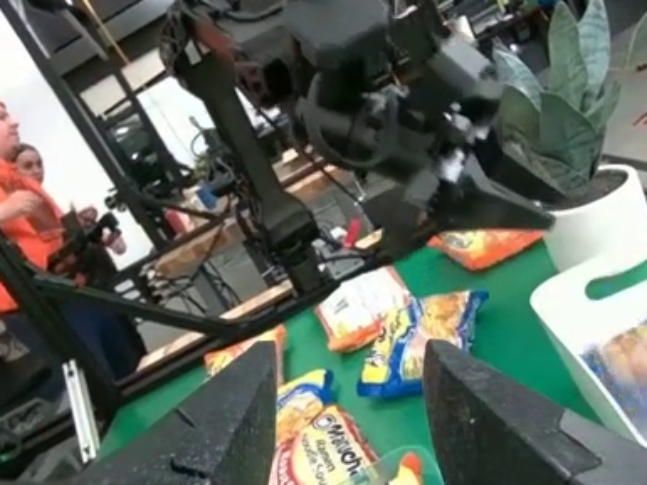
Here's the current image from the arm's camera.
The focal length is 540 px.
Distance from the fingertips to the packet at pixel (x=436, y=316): 43.1cm.
